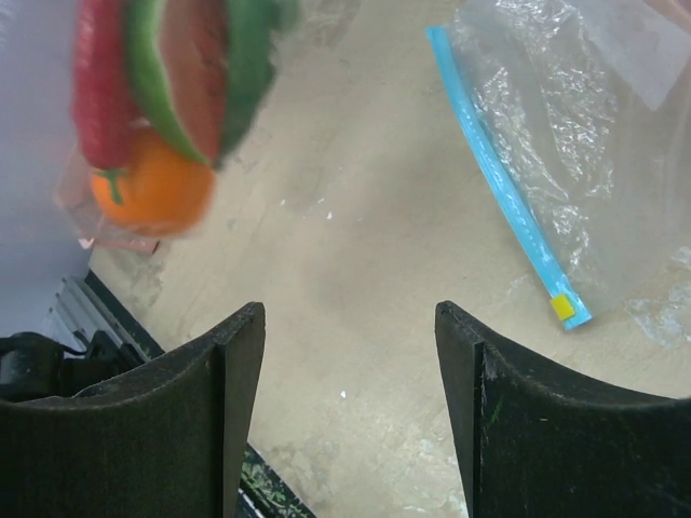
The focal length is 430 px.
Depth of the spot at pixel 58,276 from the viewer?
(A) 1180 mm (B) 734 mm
B
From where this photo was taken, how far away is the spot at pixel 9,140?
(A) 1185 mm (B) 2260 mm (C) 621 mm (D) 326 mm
C
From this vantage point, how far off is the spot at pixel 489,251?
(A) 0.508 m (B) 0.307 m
B
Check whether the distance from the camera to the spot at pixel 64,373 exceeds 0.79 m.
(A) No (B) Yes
A
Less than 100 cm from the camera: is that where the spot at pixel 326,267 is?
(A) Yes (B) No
A
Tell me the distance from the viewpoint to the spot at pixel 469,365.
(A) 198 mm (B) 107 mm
B
